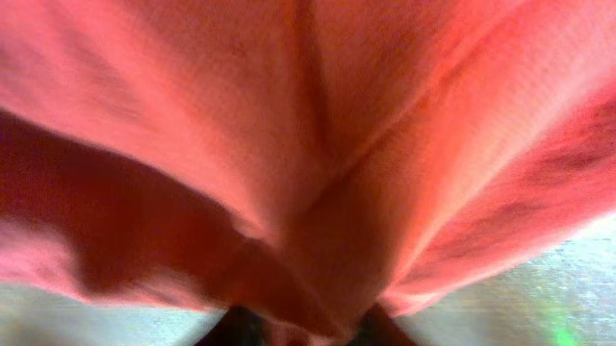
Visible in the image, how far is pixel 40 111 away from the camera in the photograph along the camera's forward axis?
68 millimetres

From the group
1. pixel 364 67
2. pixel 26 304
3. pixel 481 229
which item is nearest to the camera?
pixel 364 67

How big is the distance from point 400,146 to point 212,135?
3.8cm

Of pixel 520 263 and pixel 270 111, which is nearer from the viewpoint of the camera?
pixel 270 111

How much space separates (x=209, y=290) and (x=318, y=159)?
5.5 centimetres

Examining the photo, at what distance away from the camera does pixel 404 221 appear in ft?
0.227

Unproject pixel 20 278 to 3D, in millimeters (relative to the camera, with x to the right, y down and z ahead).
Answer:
(-97, 36, 105)

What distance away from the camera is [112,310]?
0.129 m

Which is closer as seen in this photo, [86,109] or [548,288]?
[86,109]

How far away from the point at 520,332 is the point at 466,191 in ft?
0.264

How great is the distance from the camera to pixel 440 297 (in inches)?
3.92

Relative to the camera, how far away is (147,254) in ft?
0.290

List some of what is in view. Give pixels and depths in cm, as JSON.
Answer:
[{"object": "cloth", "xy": [308, 144], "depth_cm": 6.4}]

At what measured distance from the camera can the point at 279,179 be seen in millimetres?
69

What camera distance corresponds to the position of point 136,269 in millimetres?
91

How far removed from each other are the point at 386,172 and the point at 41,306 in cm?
15.9

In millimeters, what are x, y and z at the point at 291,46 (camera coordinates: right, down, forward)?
(-2, -21, 53)

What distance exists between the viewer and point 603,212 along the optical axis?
6.6 cm
